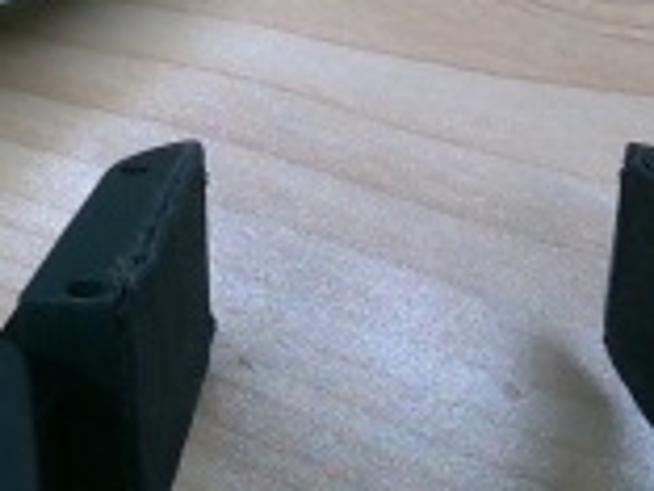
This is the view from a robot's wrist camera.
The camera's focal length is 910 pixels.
Question: Find the distance between the spot at column 467, row 287 and the camera. Use mm. Answer in JSON.
Answer: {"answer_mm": 118}

Question: i need the depth for the spot at column 211, row 144
Use mm. Answer in JSON.
Answer: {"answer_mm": 128}

Question: Camera-to-spot at column 341, row 480 range? Use mm. Answer in JSON.
Answer: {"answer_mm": 106}

Question: I want to know how far the spot at column 475, row 199 is from the camera. Use mm. Answer in JSON.
Answer: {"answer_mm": 125}

Question: Tell me how far into the scene the spot at column 262, row 383 sits, measured from the camera. Use mm. Answer in JSON.
Answer: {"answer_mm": 111}

Question: How far back from the lens is the spot at column 542, row 207? Use mm. Answer in JSON.
Answer: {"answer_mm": 125}

Question: depth from camera for the spot at column 14, row 86
Use mm. Answer in JSON.
Answer: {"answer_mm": 131}

